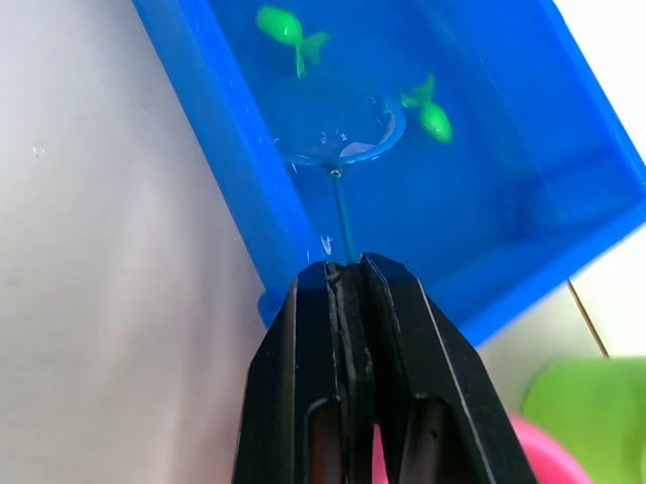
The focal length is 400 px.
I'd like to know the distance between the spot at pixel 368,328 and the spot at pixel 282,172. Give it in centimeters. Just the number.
5.4
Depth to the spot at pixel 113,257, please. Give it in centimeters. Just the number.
16.2
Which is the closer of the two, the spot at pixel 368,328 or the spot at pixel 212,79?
spot at pixel 368,328
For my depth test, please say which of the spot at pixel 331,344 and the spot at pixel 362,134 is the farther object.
spot at pixel 362,134
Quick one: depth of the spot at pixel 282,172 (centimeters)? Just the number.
10.9
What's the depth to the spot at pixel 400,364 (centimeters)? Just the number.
6.0
